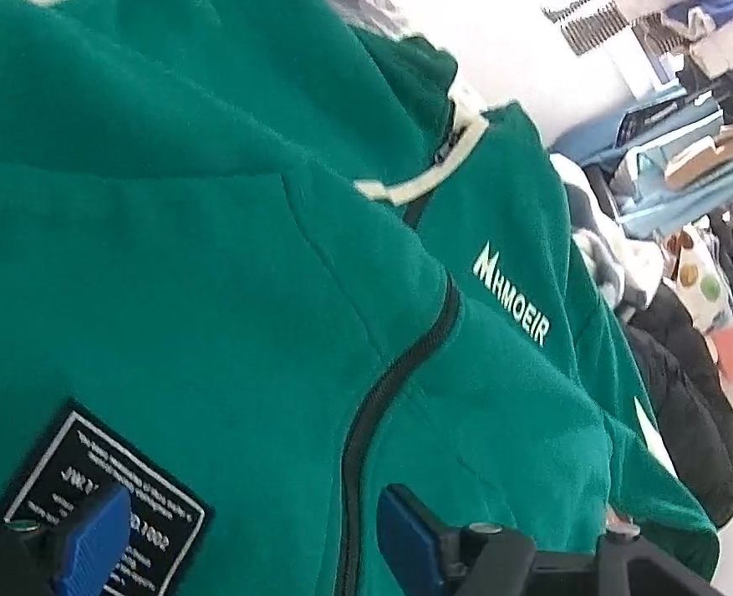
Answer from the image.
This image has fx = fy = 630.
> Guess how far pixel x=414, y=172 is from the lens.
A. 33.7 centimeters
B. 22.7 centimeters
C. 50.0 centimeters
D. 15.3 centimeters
C.
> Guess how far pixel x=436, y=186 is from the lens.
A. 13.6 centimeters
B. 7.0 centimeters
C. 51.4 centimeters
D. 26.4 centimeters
C.
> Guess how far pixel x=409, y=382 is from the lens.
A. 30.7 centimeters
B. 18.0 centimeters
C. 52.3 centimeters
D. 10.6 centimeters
A.
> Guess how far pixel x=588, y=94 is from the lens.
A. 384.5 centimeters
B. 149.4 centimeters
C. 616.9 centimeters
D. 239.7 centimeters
D.
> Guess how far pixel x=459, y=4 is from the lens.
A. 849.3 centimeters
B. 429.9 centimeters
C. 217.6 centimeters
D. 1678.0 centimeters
C.
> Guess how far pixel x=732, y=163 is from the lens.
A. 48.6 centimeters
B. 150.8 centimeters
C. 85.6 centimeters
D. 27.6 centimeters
B.
